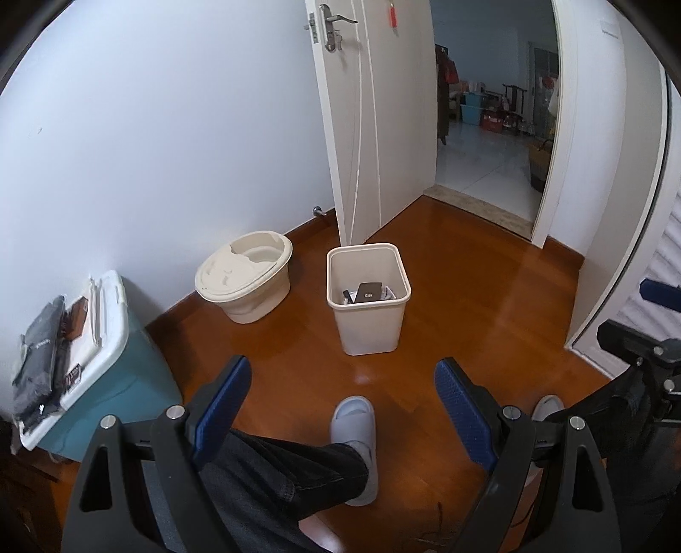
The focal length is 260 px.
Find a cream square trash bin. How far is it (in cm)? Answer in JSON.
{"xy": [370, 327], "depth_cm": 68.1}
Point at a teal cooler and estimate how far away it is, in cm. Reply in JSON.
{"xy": [126, 381], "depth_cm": 45.8}
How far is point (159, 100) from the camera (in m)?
0.51
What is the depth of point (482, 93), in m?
3.27
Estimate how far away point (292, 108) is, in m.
0.88
